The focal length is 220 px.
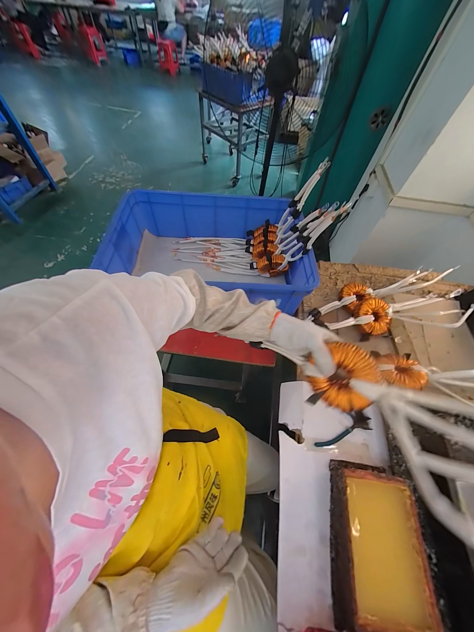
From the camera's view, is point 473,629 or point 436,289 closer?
point 473,629

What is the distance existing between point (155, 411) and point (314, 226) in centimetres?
61.8

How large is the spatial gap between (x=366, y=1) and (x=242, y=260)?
4.477 ft

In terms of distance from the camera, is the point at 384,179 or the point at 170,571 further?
the point at 384,179

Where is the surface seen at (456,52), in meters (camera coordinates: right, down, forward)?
(0.877, -1.050, 0.862)

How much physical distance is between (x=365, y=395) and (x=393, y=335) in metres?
0.463

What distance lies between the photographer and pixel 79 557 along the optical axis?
0.652ft

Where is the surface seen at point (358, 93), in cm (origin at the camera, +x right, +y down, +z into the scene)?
(70.4, -129.3, 125.4)

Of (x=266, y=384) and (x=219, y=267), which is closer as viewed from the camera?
(x=219, y=267)

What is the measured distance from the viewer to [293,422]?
518mm

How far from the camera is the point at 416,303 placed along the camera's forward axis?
688mm

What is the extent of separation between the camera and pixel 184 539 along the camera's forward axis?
1.302 ft

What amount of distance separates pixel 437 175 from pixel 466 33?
1.571ft

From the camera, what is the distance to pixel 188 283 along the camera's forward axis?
38.8 cm

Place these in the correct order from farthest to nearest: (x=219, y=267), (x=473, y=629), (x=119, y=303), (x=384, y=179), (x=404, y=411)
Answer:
(x=384, y=179)
(x=219, y=267)
(x=473, y=629)
(x=404, y=411)
(x=119, y=303)

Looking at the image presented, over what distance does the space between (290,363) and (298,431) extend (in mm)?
866

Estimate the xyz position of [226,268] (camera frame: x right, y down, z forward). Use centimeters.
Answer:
(-4.1, -18.6, 84.6)

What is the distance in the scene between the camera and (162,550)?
381mm

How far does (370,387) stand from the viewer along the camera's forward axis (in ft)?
1.061

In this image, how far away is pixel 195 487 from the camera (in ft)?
1.410

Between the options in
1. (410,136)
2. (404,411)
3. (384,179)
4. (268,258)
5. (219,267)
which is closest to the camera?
(404,411)

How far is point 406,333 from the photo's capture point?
69.1 cm

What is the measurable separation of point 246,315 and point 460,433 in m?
0.325
